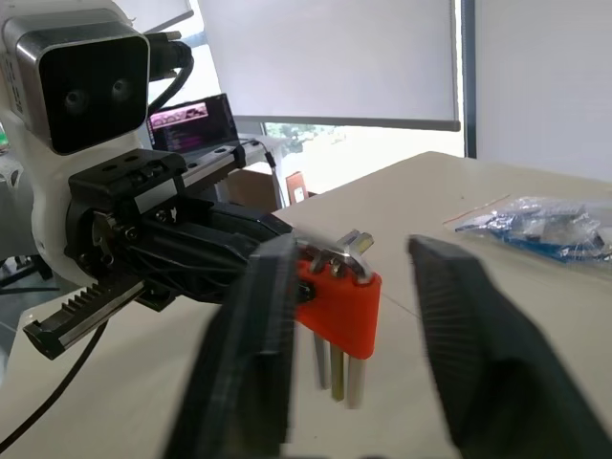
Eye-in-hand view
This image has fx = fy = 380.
pixel of the hex key holder	(337, 312)
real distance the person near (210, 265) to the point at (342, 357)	Not visible.
